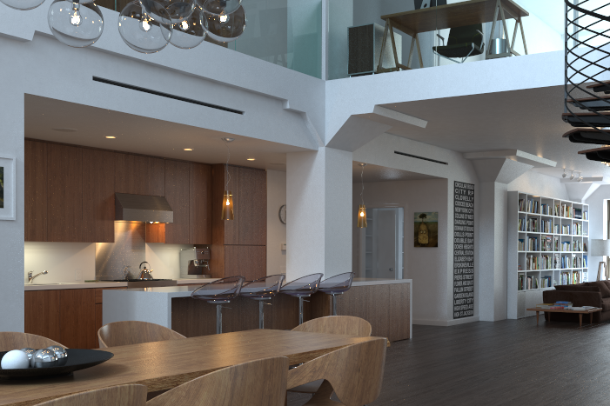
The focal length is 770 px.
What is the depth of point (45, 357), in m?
2.967
